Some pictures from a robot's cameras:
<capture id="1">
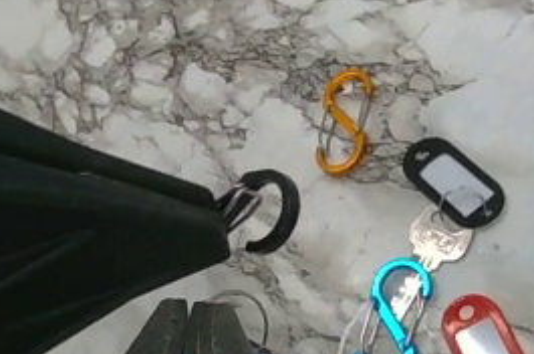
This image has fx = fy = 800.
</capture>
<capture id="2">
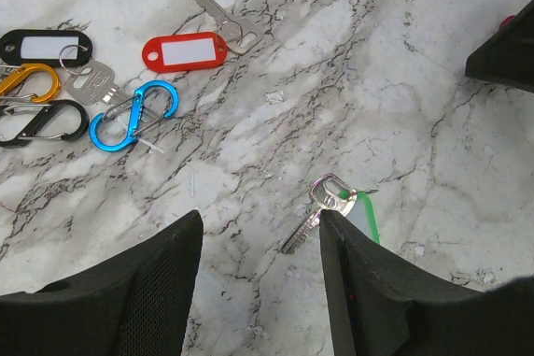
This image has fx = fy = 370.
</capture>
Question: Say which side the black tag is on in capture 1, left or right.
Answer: right

